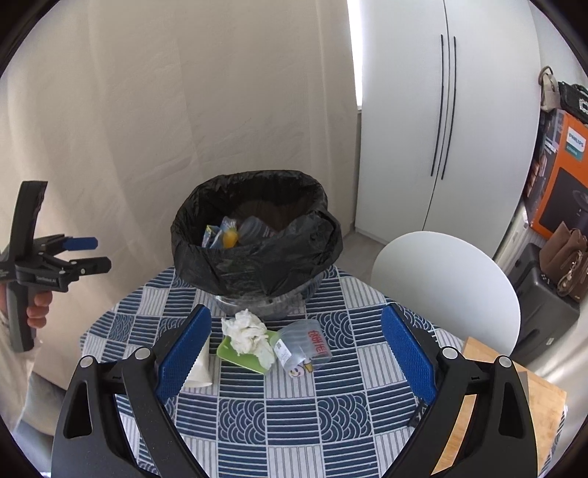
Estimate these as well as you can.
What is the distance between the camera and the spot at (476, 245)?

98.1 centimetres

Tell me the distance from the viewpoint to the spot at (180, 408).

25.2 centimetres

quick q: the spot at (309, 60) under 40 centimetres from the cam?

No

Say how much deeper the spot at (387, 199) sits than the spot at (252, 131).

60.6 centimetres

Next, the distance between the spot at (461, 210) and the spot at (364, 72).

92.2 centimetres

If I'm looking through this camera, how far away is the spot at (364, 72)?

92.8 centimetres

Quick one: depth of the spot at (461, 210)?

97.5 centimetres

